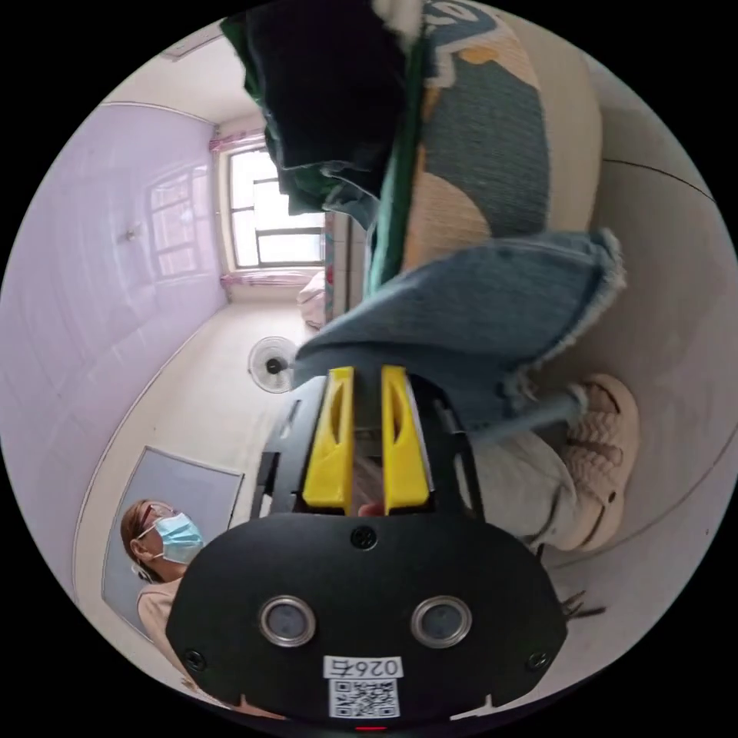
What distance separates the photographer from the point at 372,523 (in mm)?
47

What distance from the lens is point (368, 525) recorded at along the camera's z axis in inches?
1.83

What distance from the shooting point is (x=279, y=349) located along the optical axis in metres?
1.86
